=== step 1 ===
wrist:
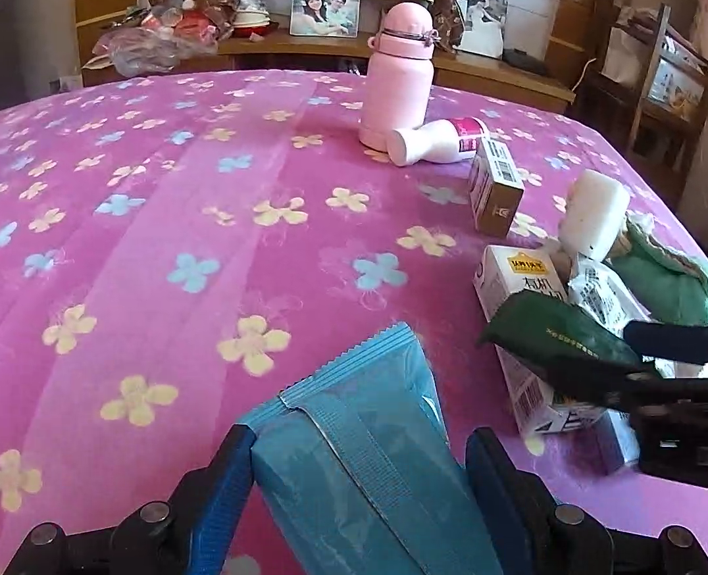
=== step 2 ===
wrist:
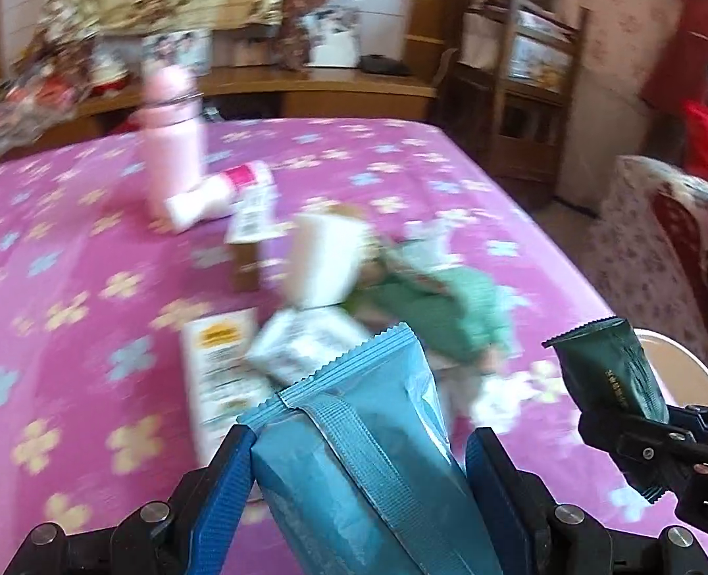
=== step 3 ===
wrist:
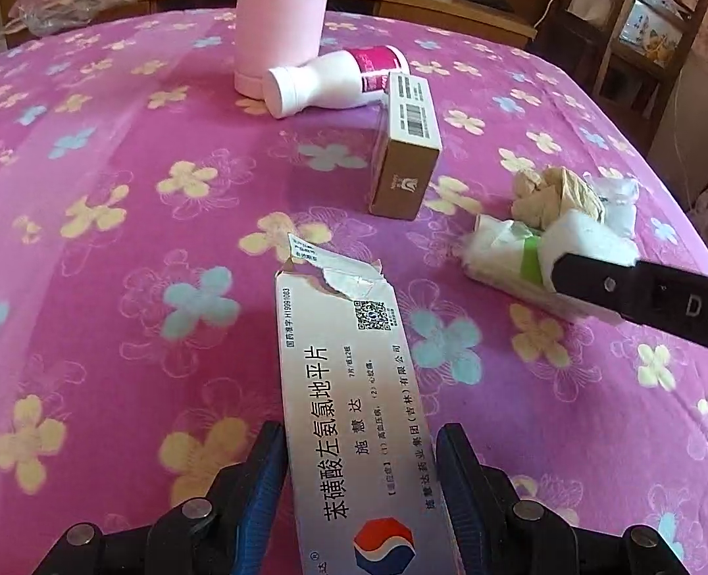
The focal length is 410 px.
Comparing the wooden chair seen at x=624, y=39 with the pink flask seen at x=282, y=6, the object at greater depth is the wooden chair.
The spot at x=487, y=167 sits 28.0 centimeters from the camera.
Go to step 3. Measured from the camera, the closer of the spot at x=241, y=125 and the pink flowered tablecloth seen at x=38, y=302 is the pink flowered tablecloth seen at x=38, y=302.
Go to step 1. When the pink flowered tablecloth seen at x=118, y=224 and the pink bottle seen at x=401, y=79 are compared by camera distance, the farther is the pink bottle.
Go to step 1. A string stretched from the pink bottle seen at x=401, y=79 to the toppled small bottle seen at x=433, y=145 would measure 7.6 centimeters.
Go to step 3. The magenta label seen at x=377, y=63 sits 27.3 centimeters from the camera.
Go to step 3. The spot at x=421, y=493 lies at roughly 10.3 centimeters from the camera.
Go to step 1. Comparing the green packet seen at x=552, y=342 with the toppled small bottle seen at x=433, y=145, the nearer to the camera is the green packet.
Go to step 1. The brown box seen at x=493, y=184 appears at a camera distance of 29.5 centimeters.
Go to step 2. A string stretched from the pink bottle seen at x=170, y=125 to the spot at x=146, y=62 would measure 124.8 centimeters.
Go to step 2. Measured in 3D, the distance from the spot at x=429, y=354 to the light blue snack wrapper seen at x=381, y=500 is 16.2 centimeters.
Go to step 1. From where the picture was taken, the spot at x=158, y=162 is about 37.8 centimeters away.
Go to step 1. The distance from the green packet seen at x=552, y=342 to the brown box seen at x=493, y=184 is 16.9 centimeters.
